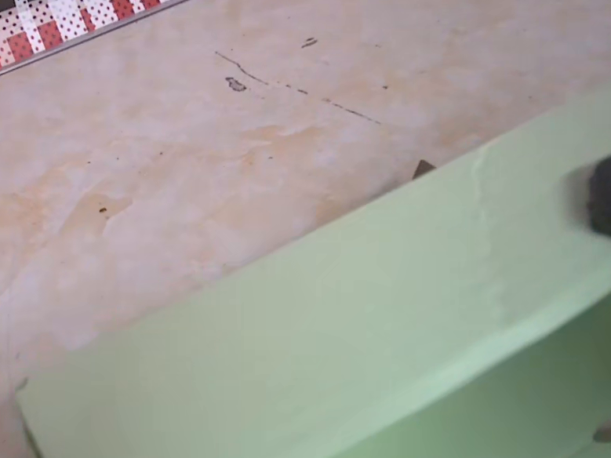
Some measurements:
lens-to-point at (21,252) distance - 246mm
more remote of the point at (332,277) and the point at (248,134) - the point at (248,134)
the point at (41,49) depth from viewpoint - 449mm
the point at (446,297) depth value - 104mm
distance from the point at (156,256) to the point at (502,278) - 179mm
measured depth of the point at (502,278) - 107mm
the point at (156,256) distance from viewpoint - 251mm
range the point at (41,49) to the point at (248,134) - 262mm
